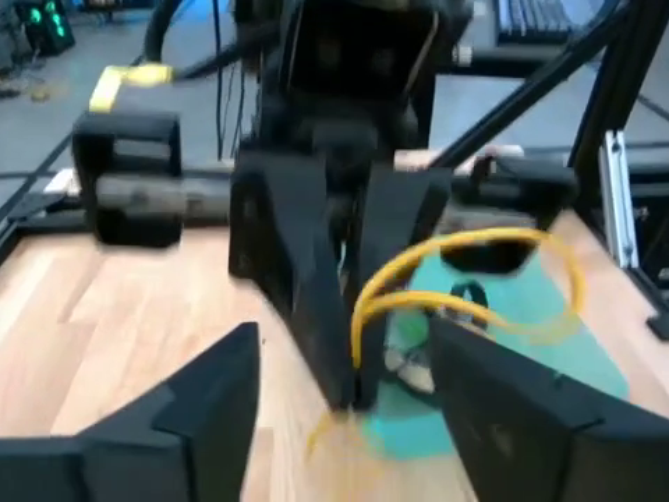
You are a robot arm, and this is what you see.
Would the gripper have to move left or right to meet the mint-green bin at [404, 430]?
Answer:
Right, I think.
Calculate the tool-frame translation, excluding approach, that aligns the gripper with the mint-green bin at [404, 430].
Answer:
Shift 7cm to the right and 20cm down.
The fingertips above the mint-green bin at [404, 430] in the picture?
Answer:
Yes.
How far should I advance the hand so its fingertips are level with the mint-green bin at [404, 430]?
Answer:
19cm ahead.
